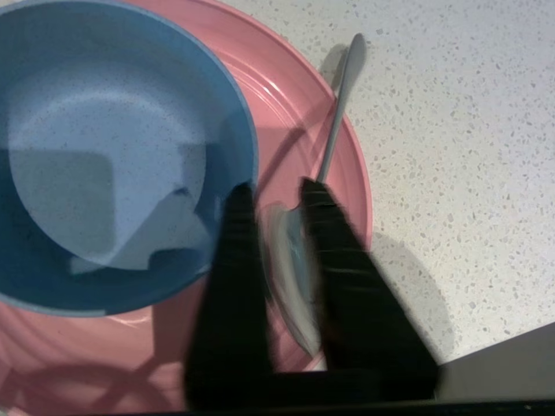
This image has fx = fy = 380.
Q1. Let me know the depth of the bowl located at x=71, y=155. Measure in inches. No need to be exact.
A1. roughly 7 inches

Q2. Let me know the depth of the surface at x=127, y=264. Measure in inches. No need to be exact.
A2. roughly 7 inches

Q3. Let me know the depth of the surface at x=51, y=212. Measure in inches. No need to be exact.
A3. roughly 6 inches

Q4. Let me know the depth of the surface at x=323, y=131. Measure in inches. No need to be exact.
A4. roughly 8 inches

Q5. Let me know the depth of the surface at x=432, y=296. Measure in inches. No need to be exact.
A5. roughly 9 inches

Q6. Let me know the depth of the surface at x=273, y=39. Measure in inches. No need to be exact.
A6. roughly 8 inches

